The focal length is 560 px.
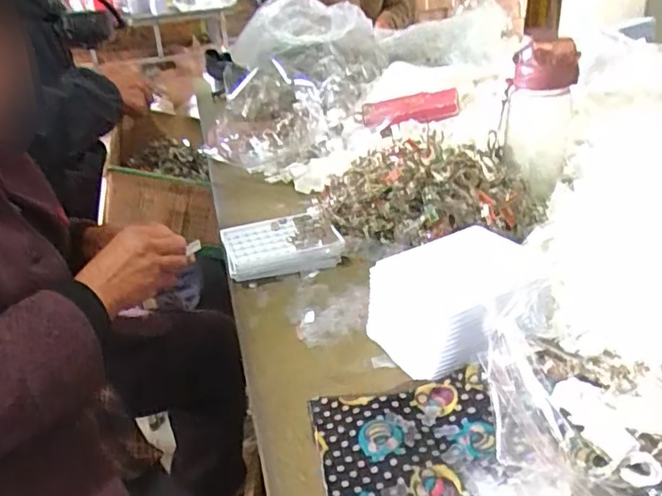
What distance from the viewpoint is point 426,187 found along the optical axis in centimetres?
63.8

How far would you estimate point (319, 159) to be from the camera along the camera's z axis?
89.4 centimetres

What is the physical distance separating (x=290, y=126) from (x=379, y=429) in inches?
25.05

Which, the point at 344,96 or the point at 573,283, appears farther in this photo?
the point at 344,96

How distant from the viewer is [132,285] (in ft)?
1.96

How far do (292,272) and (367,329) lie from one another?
140 mm

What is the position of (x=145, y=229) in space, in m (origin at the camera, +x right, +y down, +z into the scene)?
(-0.213, -0.022, 0.631)

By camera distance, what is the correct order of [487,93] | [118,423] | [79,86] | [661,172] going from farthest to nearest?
[487,93] → [79,86] → [661,172] → [118,423]

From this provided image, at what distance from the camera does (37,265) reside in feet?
1.91

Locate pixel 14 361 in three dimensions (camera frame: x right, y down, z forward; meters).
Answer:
(-0.285, 0.103, 0.486)

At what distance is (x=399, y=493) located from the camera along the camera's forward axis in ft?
1.25

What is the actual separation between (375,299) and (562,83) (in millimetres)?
366

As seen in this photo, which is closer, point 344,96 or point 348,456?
point 348,456

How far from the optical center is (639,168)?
0.86 metres

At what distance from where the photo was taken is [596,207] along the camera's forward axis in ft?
2.17

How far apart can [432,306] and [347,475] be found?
202 millimetres

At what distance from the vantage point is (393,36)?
148.7 centimetres

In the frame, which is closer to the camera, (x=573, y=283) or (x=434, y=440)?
(x=434, y=440)

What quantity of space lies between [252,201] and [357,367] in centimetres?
42.0

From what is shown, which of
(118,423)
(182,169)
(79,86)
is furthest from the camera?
(182,169)

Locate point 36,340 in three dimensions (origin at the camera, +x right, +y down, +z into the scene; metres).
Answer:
(-0.277, 0.087, 0.512)

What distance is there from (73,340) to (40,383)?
5.5cm

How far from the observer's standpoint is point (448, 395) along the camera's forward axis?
441 mm
